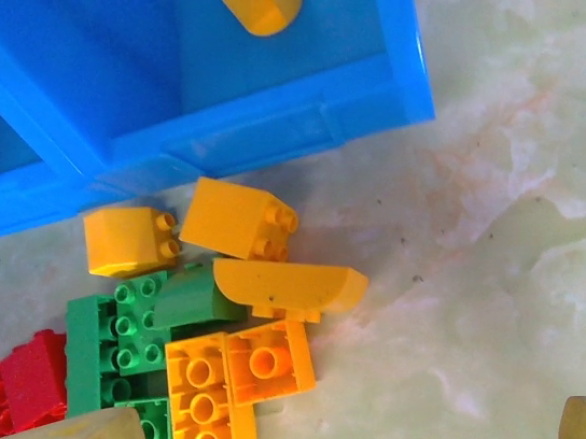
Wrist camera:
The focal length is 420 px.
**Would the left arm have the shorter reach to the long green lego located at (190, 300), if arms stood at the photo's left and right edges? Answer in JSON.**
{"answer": "yes"}

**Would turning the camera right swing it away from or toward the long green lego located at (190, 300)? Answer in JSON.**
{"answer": "away from"}

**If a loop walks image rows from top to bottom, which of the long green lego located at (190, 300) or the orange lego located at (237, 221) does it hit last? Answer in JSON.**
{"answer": "the long green lego"}

